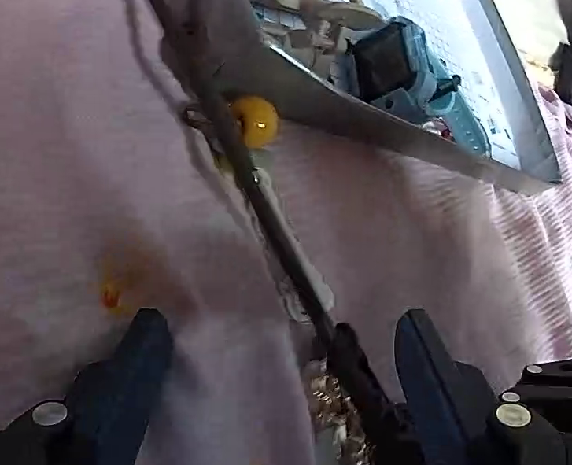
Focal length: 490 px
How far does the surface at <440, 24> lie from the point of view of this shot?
Estimated at 37.4 cm.
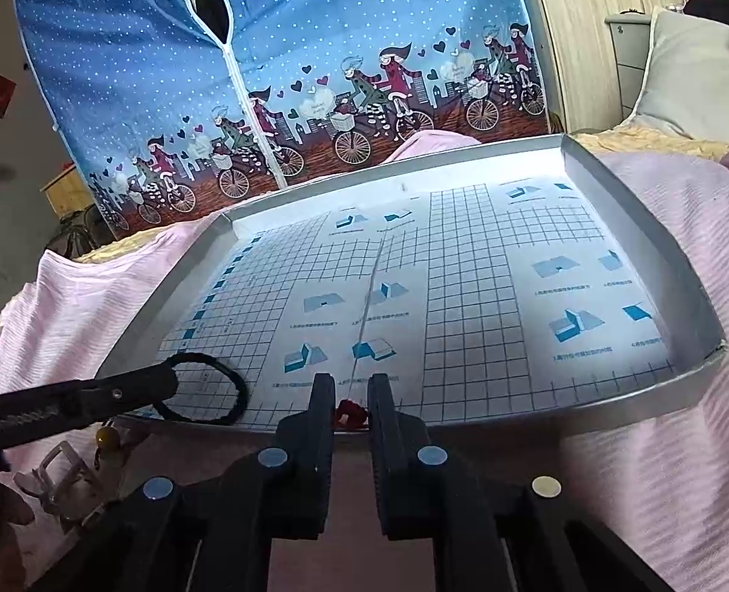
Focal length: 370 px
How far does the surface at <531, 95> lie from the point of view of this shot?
Estimated at 83.4 cm.
